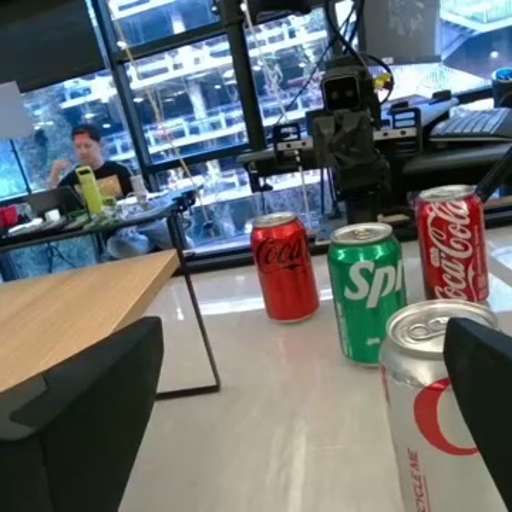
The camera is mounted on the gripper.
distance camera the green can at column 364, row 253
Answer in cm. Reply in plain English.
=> The camera sees the green can at column 364, row 253 at a depth of 38.1 centimetres.
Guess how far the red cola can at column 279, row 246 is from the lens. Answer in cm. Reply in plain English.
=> Measured from the camera, the red cola can at column 279, row 246 is 51.8 centimetres away.
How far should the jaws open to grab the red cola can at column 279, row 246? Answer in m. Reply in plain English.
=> A grasp on the red cola can at column 279, row 246 requires a jaw opening of about 0.063 metres.
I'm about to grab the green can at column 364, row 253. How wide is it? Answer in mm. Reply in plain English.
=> The real-world width of the green can at column 364, row 253 is close to 60 millimetres.
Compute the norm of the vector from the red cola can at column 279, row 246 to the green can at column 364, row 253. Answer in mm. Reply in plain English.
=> The distance separating the red cola can at column 279, row 246 and the green can at column 364, row 253 is roughly 150 millimetres.
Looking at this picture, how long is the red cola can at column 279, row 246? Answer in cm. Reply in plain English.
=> At its longest, the red cola can at column 279, row 246 measures roughly 12.8 centimetres.
